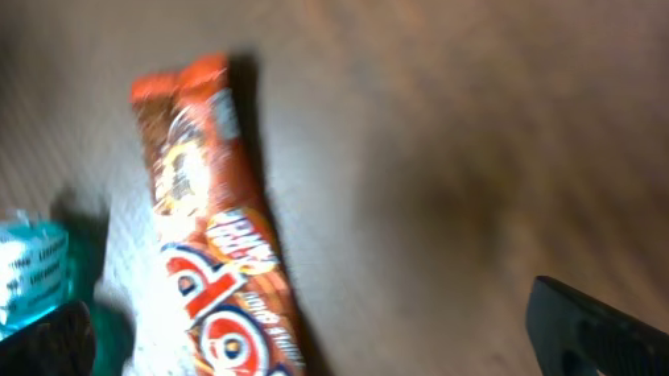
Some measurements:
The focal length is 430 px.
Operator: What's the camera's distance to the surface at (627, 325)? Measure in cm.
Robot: 7.5 cm.
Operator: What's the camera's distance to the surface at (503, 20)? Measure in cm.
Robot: 16.2 cm.
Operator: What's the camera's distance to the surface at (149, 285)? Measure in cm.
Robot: 20.5 cm.
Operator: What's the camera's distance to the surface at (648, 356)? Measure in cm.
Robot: 6.9 cm.
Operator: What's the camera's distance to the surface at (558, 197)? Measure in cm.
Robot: 16.6 cm.
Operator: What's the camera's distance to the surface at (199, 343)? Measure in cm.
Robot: 18.3 cm.
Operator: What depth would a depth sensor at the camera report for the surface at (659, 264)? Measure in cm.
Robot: 16.3 cm.
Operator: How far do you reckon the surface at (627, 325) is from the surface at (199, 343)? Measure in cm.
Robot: 15.8 cm.
